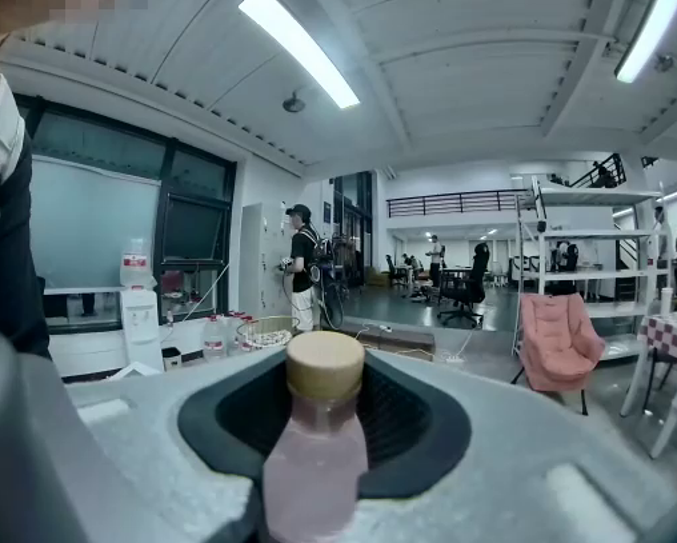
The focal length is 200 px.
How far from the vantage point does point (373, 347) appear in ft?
7.912

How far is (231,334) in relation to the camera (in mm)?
2098

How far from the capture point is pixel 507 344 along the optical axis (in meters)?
2.035

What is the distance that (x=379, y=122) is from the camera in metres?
2.021

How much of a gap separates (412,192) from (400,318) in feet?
11.350

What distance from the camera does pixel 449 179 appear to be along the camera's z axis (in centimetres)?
437.4

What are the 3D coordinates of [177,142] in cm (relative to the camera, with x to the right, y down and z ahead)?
(-194.3, -151.7, 172.1)

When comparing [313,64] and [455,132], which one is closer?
[313,64]

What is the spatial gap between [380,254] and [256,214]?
3441mm

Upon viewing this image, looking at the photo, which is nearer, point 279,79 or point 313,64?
point 313,64

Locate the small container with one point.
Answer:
(316, 462)

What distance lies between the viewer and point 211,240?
236.7 centimetres

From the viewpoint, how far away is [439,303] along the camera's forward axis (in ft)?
11.563

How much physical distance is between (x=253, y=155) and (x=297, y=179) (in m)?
0.963

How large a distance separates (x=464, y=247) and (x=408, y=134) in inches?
143.91

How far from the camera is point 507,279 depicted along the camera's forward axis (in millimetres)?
5091

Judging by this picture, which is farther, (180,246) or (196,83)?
(180,246)

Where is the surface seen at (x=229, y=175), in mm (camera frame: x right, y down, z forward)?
(-1537, -1332, 2425)
